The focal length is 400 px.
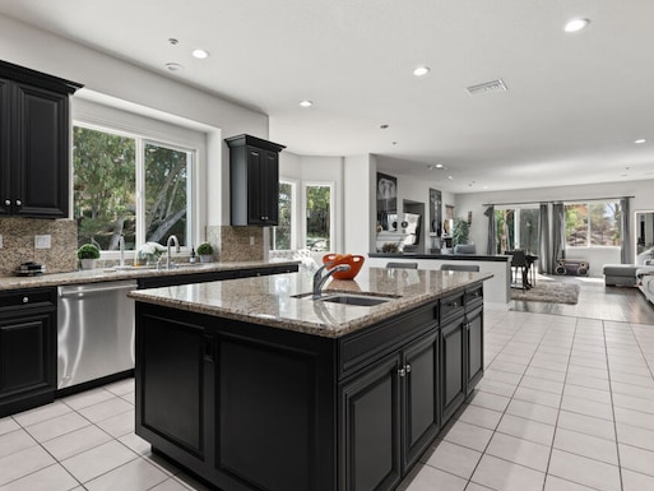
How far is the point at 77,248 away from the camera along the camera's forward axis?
11.3ft

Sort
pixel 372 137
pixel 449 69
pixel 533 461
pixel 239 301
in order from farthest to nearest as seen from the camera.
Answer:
pixel 372 137, pixel 449 69, pixel 533 461, pixel 239 301

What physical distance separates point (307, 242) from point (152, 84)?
175 inches

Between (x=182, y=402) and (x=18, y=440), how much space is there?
1.25 metres

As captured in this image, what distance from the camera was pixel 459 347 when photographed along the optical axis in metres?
2.62

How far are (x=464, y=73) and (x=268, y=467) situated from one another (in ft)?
12.6

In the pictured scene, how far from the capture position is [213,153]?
4.76 meters

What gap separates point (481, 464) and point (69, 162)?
361 cm

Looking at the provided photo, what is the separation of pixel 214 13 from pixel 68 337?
103 inches

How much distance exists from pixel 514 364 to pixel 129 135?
14.7ft

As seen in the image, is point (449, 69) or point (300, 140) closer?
point (449, 69)

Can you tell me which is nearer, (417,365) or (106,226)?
(417,365)

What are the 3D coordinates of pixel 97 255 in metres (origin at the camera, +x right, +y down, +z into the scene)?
(-2.12, 0.09, 3.57)

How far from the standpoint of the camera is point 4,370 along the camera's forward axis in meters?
2.54

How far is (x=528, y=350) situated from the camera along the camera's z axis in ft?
14.3

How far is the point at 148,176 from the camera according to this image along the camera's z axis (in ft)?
14.2

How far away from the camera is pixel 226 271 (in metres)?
4.03

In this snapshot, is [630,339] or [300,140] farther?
[300,140]

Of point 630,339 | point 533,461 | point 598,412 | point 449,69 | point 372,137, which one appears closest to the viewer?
point 533,461

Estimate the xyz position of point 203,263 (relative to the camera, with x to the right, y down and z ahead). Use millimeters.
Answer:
(-1426, 200, 4492)

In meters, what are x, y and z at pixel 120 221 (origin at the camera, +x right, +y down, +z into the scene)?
(-2.15, -0.26, 4.02)

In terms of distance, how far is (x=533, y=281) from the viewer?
32.7 ft

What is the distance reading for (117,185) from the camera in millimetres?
4026
